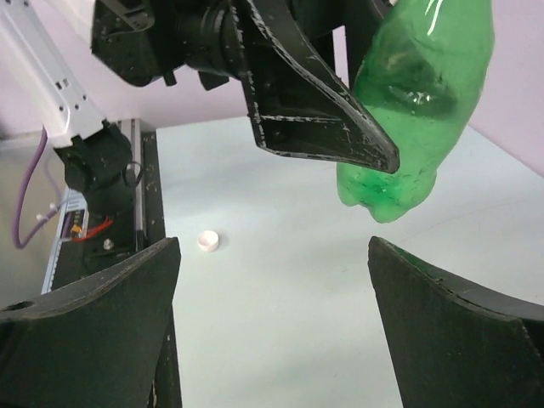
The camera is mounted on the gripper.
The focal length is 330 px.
Tell me how far into the scene the surface at column 341, row 292 sits, measured from the camera.
a. 0.313 m b. 0.440 m

b. 0.440 m

Tell which is farther away: the surface at column 465, row 317 or the surface at column 103, row 165.
a. the surface at column 465, row 317 b. the surface at column 103, row 165

b. the surface at column 103, row 165

Is the surface at column 487, row 360 nearer to the point the photo was taken from than the surface at column 206, row 387?
a. No b. Yes

b. Yes

